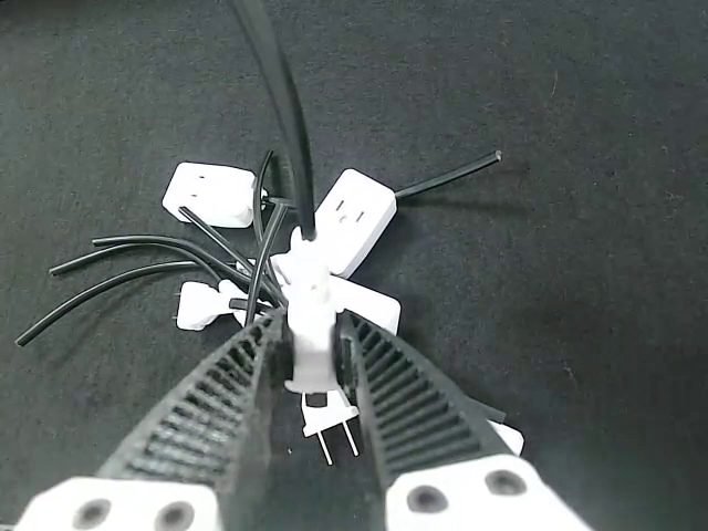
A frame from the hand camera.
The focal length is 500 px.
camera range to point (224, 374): 10.8 cm
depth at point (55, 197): 32.5 cm
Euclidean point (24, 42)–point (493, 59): 36.5 cm
